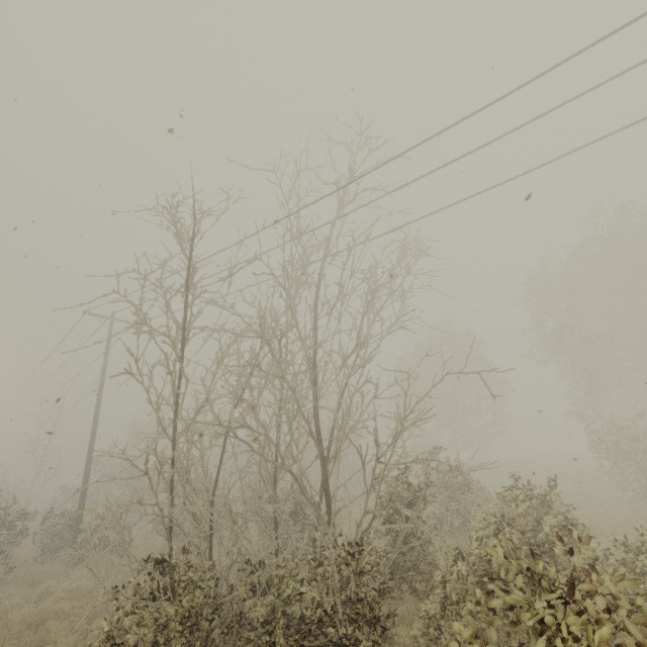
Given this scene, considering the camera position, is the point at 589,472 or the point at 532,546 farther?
the point at 589,472

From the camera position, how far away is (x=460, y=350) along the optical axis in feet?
110

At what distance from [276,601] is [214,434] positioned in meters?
3.52

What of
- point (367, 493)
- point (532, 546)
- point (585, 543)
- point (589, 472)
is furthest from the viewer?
point (589, 472)

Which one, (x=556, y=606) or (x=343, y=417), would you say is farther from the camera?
(x=343, y=417)

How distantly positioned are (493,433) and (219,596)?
31123 millimetres

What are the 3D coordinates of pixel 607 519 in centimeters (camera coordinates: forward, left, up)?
(1300, -1140, -786)

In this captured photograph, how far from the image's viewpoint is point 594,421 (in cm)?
2145

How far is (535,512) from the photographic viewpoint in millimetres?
9539

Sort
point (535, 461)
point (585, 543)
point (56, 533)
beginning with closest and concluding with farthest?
1. point (585, 543)
2. point (56, 533)
3. point (535, 461)

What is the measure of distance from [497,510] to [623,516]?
8.38 meters

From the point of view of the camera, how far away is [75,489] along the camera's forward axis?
2825 centimetres

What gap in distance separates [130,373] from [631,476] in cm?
2105

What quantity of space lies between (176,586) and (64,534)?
14748mm

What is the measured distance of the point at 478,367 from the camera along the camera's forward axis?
1240 inches

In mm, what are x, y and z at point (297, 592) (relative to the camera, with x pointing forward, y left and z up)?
(6266, 499, -5218)

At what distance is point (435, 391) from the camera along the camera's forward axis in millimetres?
30516

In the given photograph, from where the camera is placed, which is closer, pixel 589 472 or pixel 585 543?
pixel 585 543

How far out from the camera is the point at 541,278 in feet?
85.8

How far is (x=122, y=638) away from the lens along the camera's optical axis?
5.76 m

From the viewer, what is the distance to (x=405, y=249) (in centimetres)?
1250
